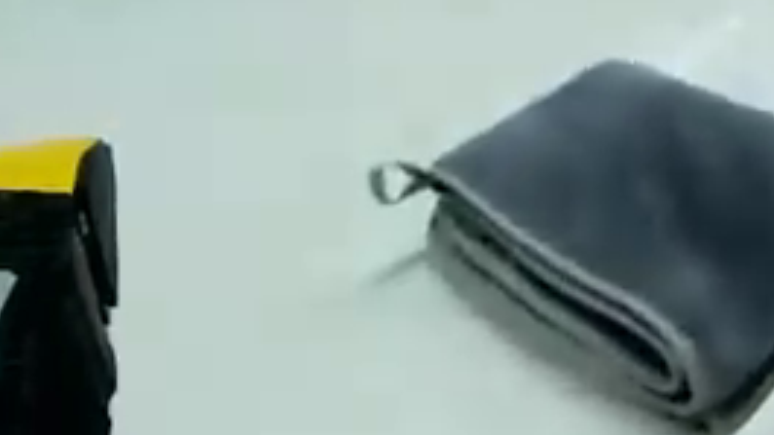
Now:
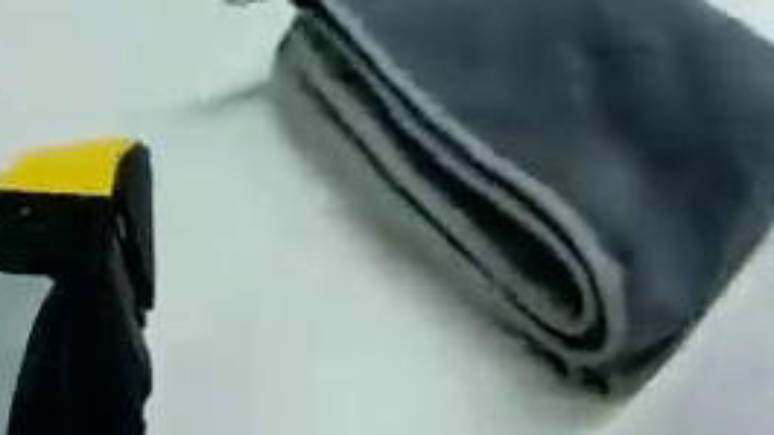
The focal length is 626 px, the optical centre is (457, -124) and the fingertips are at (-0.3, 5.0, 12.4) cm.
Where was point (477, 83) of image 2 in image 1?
[578, 225]
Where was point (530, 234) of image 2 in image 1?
[628, 330]
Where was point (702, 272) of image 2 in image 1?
[761, 332]
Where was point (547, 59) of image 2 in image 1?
[632, 195]
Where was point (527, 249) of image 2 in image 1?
[629, 340]
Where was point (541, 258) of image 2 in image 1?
[639, 345]
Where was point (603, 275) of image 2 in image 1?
[681, 350]
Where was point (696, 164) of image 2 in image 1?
[753, 253]
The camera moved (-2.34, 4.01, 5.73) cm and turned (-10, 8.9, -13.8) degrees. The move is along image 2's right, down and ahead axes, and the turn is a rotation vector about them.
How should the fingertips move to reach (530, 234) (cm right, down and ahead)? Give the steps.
In image 1: (628, 330)
Lens distortion: too large to triangulate
Estimated depth ≈ 15.5 cm
Right of the camera ≈ 2.1 cm
Down from the camera ≈ 10.1 cm
Offset = (right, down, depth) − fingertips = (2.1, 10.1, 15.5) − (-0.3, 5.0, 12.4) = (2.4, 5.1, 3.1) cm
Is that point where the fingertips would close? no
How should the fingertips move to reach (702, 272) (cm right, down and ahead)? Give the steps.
In image 1: (761, 332)
Lens distortion: too large to triangulate
Estimated depth ≈ 14.1 cm
Right of the camera ≈ 6.9 cm
Down from the camera ≈ 11.2 cm
Offset = (right, down, depth) − fingertips = (6.9, 11.2, 14.1) − (-0.3, 5.0, 12.4) = (7.2, 6.2, 1.7) cm
Is that point where the fingertips would close? no
